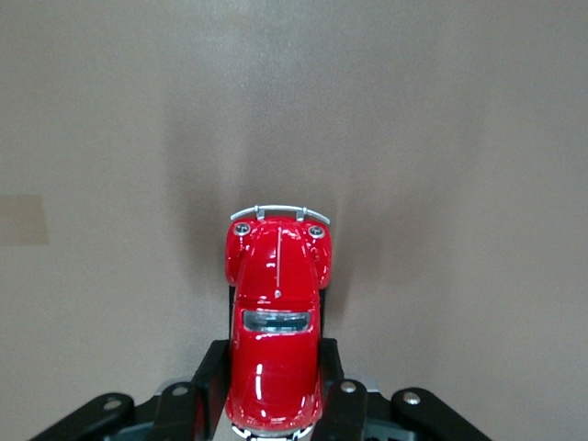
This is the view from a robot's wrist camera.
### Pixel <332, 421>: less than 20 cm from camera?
yes

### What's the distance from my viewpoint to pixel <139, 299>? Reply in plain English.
Judging by eye, pixel <139, 299> is 17.1 cm from the camera.

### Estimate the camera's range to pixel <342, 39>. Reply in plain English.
The camera depth at pixel <342, 39> is 15.1 cm.

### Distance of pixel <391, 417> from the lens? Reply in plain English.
Seen from the camera, pixel <391, 417> lies at a depth of 10.7 cm.

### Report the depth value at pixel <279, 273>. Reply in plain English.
Pixel <279, 273> lies at roughly 13.9 cm from the camera.

